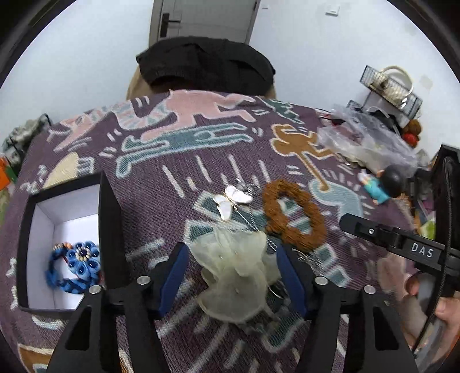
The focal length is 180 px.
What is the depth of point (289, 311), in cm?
13.7
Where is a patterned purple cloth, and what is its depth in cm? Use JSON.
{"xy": [166, 152], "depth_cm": 23.8}
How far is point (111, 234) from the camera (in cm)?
11.7
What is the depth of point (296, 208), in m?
0.218
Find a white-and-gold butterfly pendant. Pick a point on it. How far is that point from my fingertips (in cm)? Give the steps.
Where the fingertips would meet: at (231, 245), depth ~ 13.1 cm
White-and-gold butterfly pendant: at (233, 196), depth ~ 19.4 cm
Ahead = object depth - fingertip depth = 19.4 - 13.1 = 6.3 cm
Right of the fingertips ~ 0.3 cm
Down from the fingertips ~ -3.9 cm
Distance = sqrt(ahead**2 + right**2 + down**2) = sqrt(6.3**2 + 0.3**2 + (-3.9)**2) = 7.4 cm
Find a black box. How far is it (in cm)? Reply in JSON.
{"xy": [82, 209], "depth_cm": 13.9}
